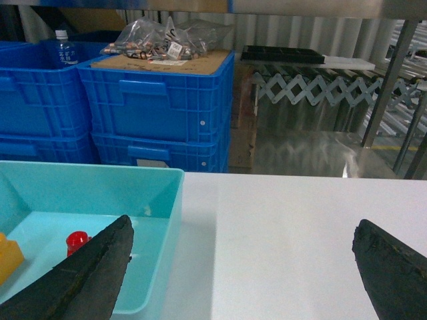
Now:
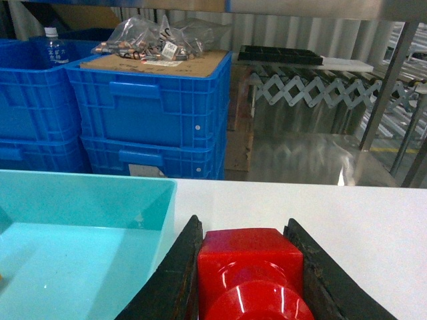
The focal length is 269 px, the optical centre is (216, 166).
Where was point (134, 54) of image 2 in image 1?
[141, 54]
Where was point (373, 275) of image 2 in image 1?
hidden
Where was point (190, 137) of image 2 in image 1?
[195, 132]
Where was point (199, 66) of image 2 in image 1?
[204, 64]
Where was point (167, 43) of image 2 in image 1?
[173, 43]
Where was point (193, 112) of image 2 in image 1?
[198, 108]
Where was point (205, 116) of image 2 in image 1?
[209, 112]
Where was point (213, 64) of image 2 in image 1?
[217, 62]
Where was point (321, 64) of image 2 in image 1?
[323, 63]
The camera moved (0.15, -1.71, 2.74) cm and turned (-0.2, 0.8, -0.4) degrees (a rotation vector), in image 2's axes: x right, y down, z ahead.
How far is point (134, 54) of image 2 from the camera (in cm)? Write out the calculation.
In image 1: (141, 54)
Lens distortion: small
Without the rotation = (141, 54) rotated by (0.2, -0.8, 0.4) degrees = (138, 52)
Disparity in x = 138 − 134 = 4 px, too small to triangulate
Depth ≈ 71.7 cm
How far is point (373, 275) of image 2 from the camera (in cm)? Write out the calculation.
In image 1: hidden, so can't triangulate
Depth ≈ 40.1 cm
